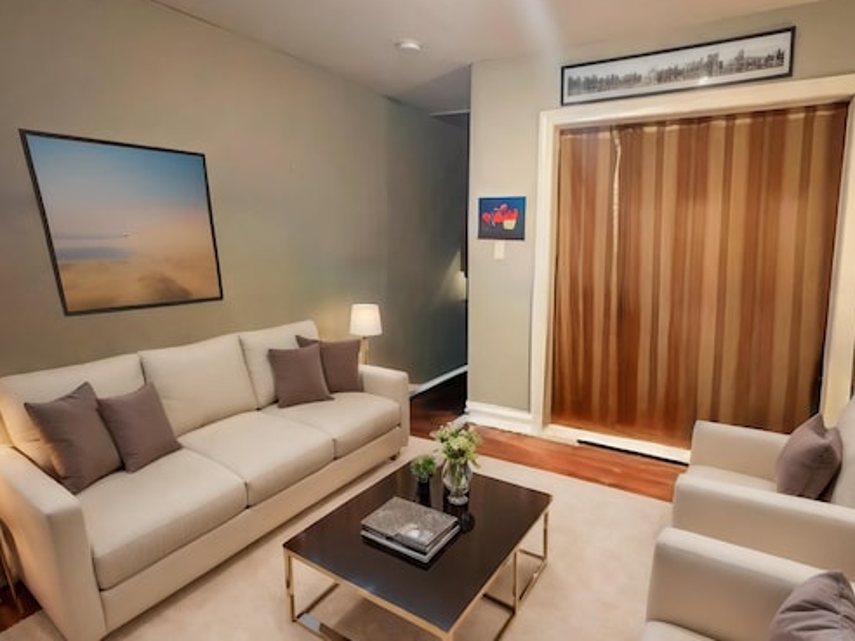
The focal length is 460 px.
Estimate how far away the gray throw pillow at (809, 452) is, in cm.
168.8
